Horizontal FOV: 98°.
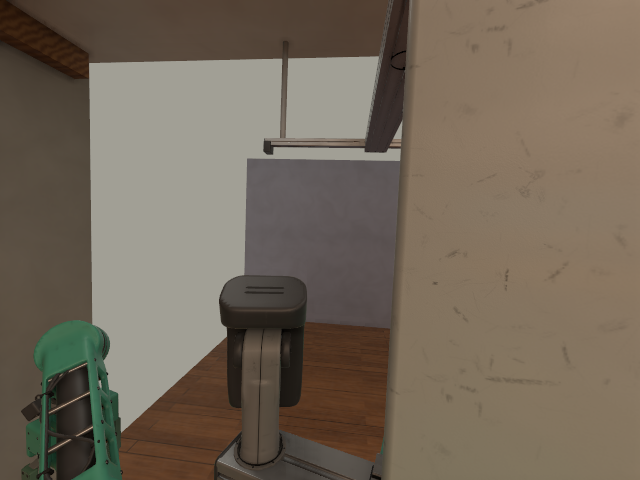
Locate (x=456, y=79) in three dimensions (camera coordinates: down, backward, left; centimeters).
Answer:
(-7.7, -13.3, -6.5)

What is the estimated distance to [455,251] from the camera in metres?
0.136

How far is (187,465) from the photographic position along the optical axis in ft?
7.359

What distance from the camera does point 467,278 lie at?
0.135 meters

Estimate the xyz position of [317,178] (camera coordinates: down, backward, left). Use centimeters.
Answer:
(-118.8, -536.6, 4.8)

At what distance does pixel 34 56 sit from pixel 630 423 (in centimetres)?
241.2

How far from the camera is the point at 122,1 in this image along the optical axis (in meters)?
1.280

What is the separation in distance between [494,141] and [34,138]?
222.7 centimetres

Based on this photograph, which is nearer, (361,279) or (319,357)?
(319,357)

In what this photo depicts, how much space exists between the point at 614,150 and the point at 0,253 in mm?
2167

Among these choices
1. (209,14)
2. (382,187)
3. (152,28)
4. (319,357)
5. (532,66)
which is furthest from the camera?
(382,187)

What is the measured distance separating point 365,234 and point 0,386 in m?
4.719

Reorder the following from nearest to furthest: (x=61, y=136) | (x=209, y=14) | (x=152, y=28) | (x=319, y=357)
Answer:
(x=209, y=14)
(x=152, y=28)
(x=61, y=136)
(x=319, y=357)

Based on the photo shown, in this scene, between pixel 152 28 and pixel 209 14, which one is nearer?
pixel 209 14

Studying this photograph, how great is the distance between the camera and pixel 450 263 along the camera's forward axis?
0.137m

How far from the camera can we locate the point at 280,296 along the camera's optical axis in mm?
257

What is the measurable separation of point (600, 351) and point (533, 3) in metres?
0.153

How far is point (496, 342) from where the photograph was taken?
0.132m

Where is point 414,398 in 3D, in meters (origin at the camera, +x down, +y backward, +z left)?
(0.084, -0.147, -0.050)

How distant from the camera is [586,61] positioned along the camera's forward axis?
11.5cm

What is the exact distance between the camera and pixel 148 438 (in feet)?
8.195

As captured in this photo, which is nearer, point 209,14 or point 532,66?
point 532,66

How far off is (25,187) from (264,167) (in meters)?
4.160
